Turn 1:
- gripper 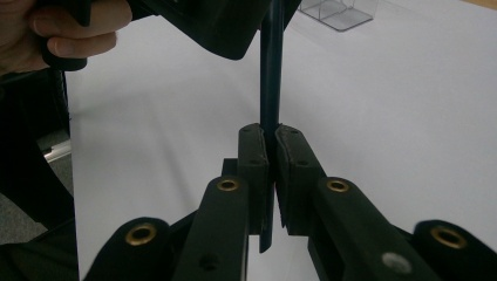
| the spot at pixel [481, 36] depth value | 10.9 inches |
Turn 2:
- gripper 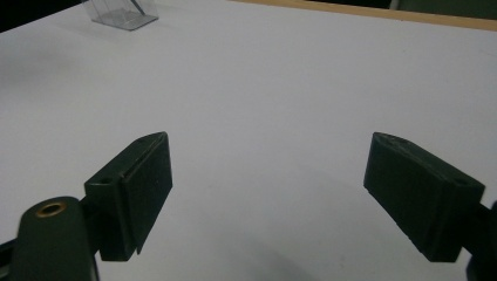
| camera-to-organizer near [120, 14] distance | 15.1 inches |
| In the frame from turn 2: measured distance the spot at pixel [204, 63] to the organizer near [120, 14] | 7.7 inches |
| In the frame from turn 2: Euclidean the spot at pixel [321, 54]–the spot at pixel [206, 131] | 6.4 inches |
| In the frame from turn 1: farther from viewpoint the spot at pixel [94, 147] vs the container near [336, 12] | the container near [336, 12] |
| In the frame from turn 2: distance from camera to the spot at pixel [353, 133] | 7.7 inches |
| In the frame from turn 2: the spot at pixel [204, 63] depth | 11.8 inches |
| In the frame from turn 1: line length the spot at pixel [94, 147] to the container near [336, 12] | 12.8 inches |
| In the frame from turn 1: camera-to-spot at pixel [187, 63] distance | 12.1 inches |
